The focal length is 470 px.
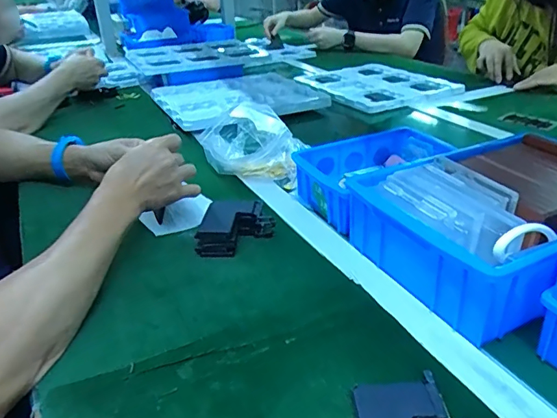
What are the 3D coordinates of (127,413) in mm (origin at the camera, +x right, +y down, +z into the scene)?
(-112, 151, 349)

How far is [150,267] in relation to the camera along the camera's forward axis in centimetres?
50.7

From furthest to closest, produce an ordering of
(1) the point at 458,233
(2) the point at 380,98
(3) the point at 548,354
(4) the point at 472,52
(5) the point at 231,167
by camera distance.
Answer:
(4) the point at 472,52 > (2) the point at 380,98 > (5) the point at 231,167 > (1) the point at 458,233 > (3) the point at 548,354

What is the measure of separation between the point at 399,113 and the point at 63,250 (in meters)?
0.81

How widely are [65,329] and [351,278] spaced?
0.27 meters

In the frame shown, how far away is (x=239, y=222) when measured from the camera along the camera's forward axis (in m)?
0.55

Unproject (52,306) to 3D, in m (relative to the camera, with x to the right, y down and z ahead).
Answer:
(-0.187, 0.081, 0.391)

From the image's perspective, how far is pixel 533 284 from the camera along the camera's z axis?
39.9 centimetres

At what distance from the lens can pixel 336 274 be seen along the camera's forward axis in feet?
1.61

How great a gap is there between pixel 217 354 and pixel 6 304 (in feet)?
0.56

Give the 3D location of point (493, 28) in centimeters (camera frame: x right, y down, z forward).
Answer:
(59.7, -50.3, 131.2)

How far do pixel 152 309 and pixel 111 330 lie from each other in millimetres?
40

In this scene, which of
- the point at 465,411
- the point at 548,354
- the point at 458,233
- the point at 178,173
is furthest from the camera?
the point at 178,173

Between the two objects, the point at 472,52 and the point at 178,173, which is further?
the point at 472,52

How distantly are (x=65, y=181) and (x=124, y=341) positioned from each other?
37.7cm

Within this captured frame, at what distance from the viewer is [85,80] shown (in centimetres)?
107.8

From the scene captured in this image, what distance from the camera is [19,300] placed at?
1.232 ft

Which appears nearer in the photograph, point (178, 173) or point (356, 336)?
point (356, 336)

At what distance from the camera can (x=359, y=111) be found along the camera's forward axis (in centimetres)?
103.2

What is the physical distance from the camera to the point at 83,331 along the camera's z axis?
0.42 m

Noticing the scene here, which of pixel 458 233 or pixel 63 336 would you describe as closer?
pixel 63 336

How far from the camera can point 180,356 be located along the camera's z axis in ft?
1.29

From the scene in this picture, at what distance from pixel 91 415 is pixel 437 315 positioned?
11.76 inches
